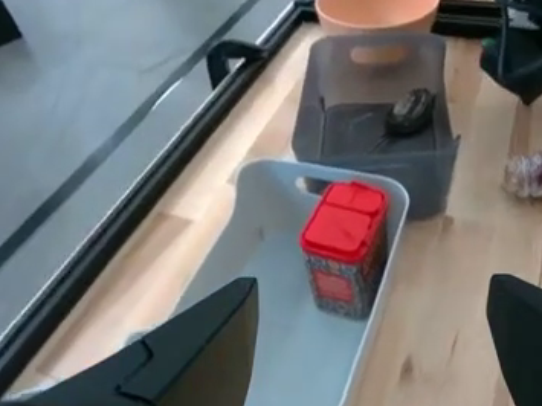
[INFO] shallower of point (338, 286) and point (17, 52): point (338, 286)
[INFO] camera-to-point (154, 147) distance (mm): 2117
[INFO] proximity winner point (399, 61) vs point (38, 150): point (399, 61)
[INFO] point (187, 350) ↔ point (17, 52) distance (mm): 3293
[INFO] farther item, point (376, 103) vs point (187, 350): point (376, 103)
